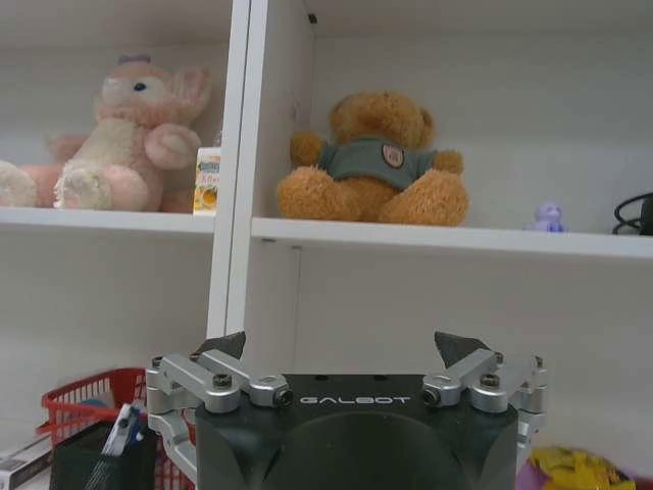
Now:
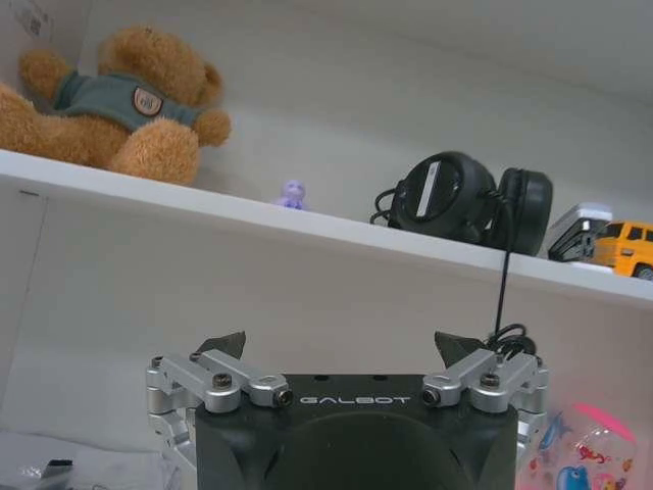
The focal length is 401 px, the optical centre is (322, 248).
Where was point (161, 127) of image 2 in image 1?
[436, 177]
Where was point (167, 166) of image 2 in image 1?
[449, 212]
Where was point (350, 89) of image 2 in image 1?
[558, 99]
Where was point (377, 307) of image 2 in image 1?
[625, 316]
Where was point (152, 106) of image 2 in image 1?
[398, 158]
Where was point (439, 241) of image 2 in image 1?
out of view
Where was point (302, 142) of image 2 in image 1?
[517, 161]
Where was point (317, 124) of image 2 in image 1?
[529, 140]
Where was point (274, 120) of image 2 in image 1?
[486, 146]
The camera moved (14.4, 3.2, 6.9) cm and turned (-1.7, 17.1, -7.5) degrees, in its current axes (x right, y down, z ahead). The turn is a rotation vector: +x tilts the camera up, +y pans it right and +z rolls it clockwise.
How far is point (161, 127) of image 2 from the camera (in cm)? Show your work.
In image 1: (436, 177)
Lens distortion: small
Without the rotation = (436, 177) rotated by (1.7, -17.1, 7.5) degrees = (323, 175)
Shift in x = 323 - 161 = 162 px
Pixels from centre = 323 - 322 = 1 px
Depth = (focal length * move right - pixels from centre * move ahead) / shift = (401 * 14.4 - 1 * 6.9) / 162 = (5774.4 - 6.9) / 162 = 5767.5 / 162 = 35.6 cm
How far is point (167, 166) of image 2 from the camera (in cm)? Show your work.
In image 1: (449, 212)
Lens distortion: small
Without the rotation = (449, 212) rotated by (1.7, -17.1, 7.5) degrees = (330, 210)
Shift in x = 330 - 167 = 163 px
Pixels from centre = 330 - 322 = 8 px
Depth = (focal length * move right - pixels from centre * move ahead) / shift = (401 * 14.4 - 8 * 6.9) / 163 = (5774.4 - 55.2) / 163 = 5719.2 / 163 = 35.1 cm
